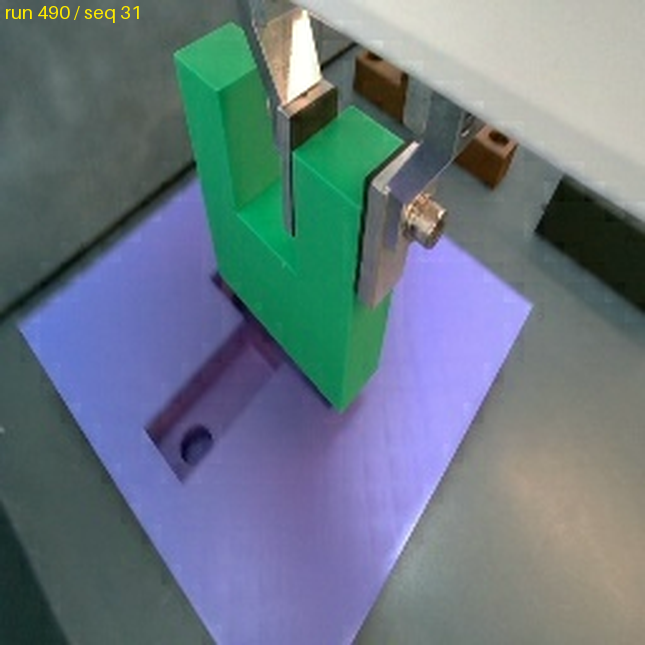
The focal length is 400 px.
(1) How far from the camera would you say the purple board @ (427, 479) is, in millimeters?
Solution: 207 millimeters
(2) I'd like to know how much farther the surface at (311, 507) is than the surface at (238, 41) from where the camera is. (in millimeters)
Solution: 33 millimeters
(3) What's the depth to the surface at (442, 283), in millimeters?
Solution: 263 millimeters
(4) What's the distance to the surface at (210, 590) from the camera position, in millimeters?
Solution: 182 millimeters
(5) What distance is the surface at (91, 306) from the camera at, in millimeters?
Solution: 248 millimeters
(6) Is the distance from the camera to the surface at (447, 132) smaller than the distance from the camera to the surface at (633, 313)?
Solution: Yes
